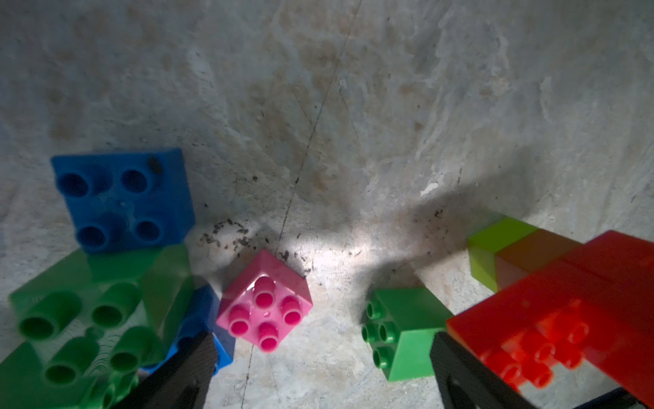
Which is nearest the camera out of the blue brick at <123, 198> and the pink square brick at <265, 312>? blue brick
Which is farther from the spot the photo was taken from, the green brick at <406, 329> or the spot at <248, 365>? spot at <248, 365>
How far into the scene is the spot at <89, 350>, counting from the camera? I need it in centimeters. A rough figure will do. 7
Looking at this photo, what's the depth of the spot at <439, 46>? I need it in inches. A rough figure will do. 4
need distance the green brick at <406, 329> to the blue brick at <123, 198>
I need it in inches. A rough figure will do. 5
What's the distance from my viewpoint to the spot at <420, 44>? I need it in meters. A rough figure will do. 0.11
